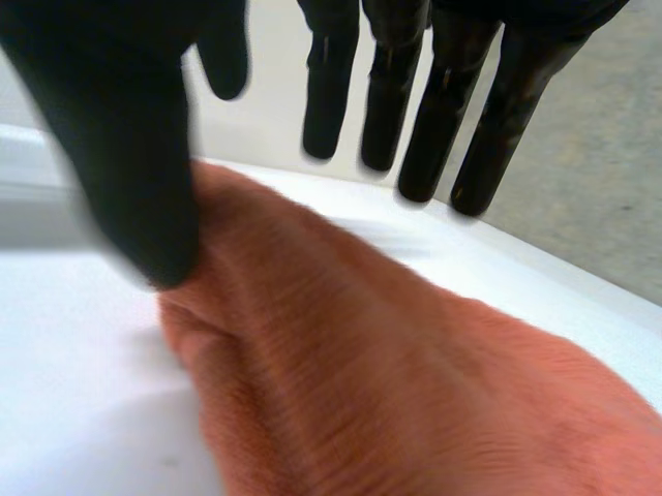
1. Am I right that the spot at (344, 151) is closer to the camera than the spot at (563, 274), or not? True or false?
false
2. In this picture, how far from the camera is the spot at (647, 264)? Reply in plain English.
Close to 52 centimeters.
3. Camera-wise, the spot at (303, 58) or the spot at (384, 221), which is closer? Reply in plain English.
The spot at (384, 221) sits closer.
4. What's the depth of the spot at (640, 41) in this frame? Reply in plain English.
Maybe 54 centimeters.
